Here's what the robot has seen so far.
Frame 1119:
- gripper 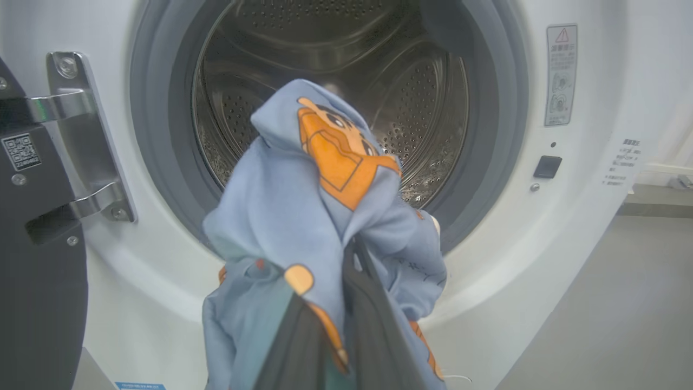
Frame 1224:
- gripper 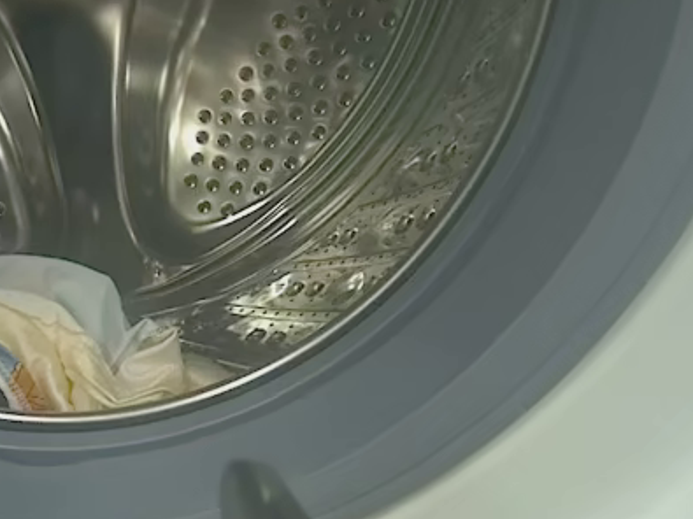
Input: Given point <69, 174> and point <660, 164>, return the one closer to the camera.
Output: point <660, 164>
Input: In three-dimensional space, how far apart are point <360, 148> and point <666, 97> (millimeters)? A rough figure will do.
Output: 382 millimeters
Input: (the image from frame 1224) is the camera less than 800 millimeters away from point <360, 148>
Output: yes
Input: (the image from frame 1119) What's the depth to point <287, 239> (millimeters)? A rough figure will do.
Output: 83 millimeters
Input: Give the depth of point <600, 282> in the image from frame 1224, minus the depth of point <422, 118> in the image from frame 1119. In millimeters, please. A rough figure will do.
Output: -317 millimeters
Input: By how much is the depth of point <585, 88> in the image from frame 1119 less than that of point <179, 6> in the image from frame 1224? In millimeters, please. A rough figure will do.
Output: 319 millimeters
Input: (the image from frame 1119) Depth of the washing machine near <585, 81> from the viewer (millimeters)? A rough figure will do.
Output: 216 millimeters
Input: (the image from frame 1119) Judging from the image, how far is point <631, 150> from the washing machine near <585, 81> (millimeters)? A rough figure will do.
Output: 83 millimeters
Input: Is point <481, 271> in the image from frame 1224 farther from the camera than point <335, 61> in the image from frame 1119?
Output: no
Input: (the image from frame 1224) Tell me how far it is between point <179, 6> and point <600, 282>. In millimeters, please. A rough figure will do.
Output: 360 millimeters
